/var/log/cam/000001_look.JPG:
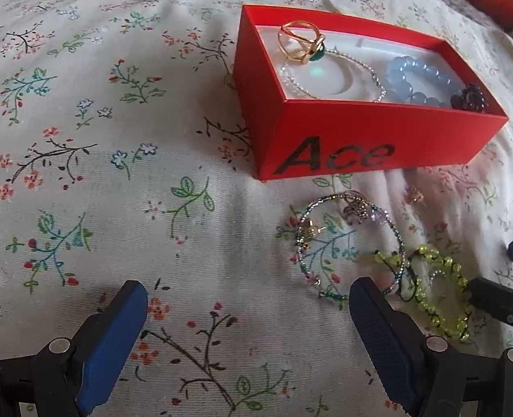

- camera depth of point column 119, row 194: 134 millimetres
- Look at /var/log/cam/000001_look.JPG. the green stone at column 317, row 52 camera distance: 157 millimetres
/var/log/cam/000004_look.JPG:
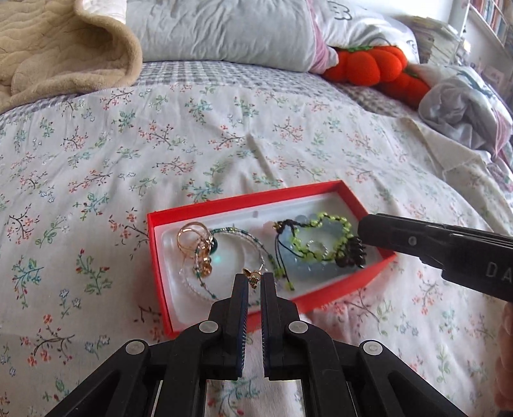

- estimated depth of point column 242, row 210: 195 millimetres
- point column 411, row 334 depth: 173 millimetres
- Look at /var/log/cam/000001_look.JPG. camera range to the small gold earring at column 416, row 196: 181 millimetres
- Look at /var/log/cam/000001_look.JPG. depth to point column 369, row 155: 162 millimetres
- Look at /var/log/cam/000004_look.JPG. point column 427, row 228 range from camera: 99 millimetres
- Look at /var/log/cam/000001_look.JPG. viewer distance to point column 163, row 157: 149 millimetres
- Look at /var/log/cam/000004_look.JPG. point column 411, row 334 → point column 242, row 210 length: 204 millimetres
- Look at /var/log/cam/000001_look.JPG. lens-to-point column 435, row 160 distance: 186 millimetres
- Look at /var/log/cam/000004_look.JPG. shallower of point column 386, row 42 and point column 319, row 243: point column 319, row 243
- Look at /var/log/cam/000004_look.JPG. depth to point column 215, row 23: 481 millimetres
